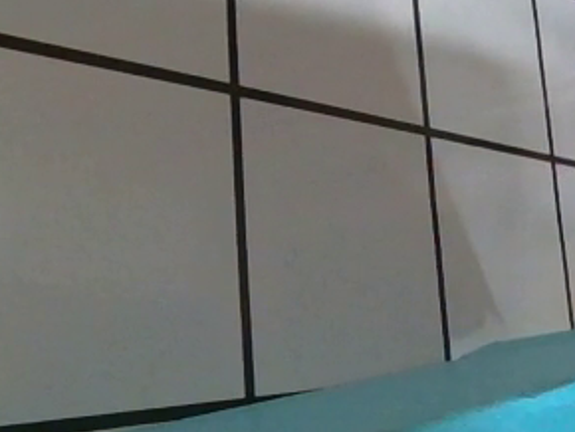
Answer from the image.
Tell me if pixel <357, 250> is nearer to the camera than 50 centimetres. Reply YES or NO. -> YES
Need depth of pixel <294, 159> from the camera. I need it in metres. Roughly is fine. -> around 0.27 metres
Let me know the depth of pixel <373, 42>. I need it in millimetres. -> around 308 millimetres
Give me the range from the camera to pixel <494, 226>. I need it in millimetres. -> around 345 millimetres
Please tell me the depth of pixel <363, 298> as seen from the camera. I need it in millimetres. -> around 282 millimetres
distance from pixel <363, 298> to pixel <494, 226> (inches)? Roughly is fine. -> around 4 inches
